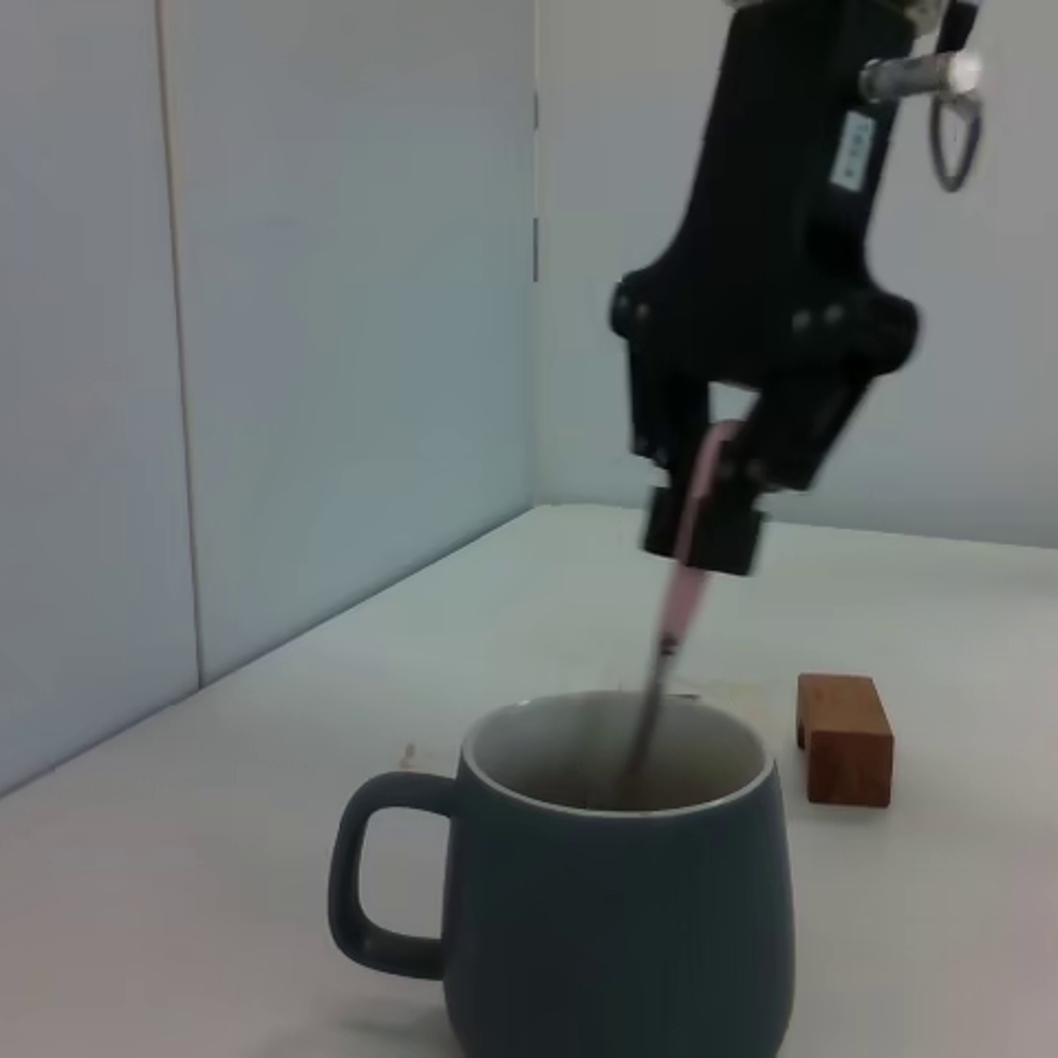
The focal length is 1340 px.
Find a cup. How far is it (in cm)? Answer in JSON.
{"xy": [611, 904], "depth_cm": 31.0}
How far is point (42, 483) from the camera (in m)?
0.535
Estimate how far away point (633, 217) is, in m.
0.924
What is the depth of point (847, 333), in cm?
34.8
